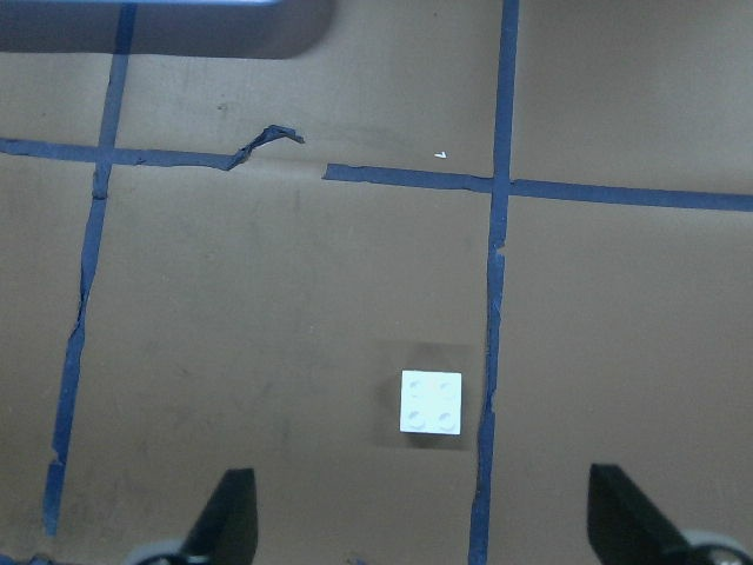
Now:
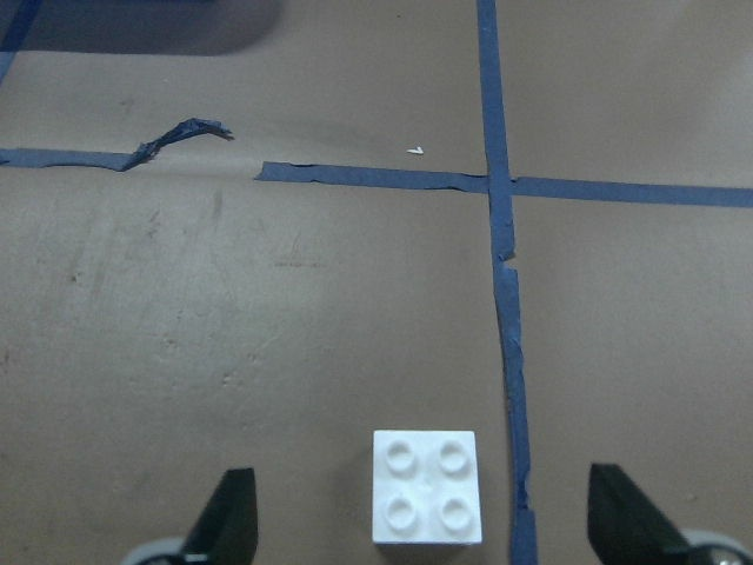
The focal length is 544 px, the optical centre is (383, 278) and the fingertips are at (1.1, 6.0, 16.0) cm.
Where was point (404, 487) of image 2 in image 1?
[418, 404]
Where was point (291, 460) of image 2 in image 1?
[351, 379]
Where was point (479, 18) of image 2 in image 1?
[503, 17]
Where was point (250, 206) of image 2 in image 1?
[319, 201]
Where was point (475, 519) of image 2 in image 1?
[457, 423]
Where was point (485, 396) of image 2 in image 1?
[472, 344]
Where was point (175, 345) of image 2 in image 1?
[278, 304]
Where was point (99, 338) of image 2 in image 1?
[229, 298]
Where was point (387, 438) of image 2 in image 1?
[409, 376]
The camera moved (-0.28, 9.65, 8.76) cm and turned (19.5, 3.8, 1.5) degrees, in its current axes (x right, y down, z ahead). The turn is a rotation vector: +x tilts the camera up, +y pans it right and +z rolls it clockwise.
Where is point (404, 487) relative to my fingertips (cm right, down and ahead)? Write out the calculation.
In image 1: (418, 404)
Lens distortion: small
With the camera's turn undone = (418, 404) rotated by (-19.5, -3.8, -1.5) degrees = (391, 624)
Disparity in y = 624 - 487 = 137 px
Pixels from centre = 624 - 278 = 346 px
Depth = (focal length * move down - pixels from centre * move ahead) / disparity = (544 * 9.65 - 346 * 8.76) / 137 = (5249.6 - 3030.96) / 137 = 2218.64 / 137 = 16.2 cm
Right of the camera = (x - centre x) * depth / focal length = (404 - 383) * 16.2 / 544 = 0.6 cm
Down from the camera = (y - centre y) * depth / focal length = (487 - 278) * 16.2 / 544 = 6.2 cm
Offset = (right, down, depth) - fingertips = (0.6, 6.2, 16.2) - (1.1, 6.0, 16.0) = (-0.5, 0.2, 0.2) cm
Between the fingers? yes
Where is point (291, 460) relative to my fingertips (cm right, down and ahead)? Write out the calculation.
In image 1: (351, 379)
Lens distortion: small
With the camera's turn undone = (351, 379) rotated by (-19.5, -3.8, -1.5) degrees = (313, 595)
Disparity in y = 595 - 460 = 135 px
Pixels from centre = 595 - 278 = 317 px
Depth = (focal length * move down - pixels from centre * move ahead) / disparity = (544 * 9.65 - 317 * 8.76) / 135 = (5249.6 - 2776.92) / 135 = 2472.68 / 135 = 18.3 cm
Right of the camera = (x - centre x) * depth / focal length = (291 - 383) * 18.3 / 544 = -3.1 cm
Down from the camera = (y - centre y) * depth / focal length = (460 - 278) * 18.3 / 544 = 6.1 cm
Offset = (right, down, depth) - fingertips = (-3.1, 6.1, 18.3) - (1.1, 6.0, 16.0) = (-4.2, 0.1, 2.3) cm
Between the fingers? no
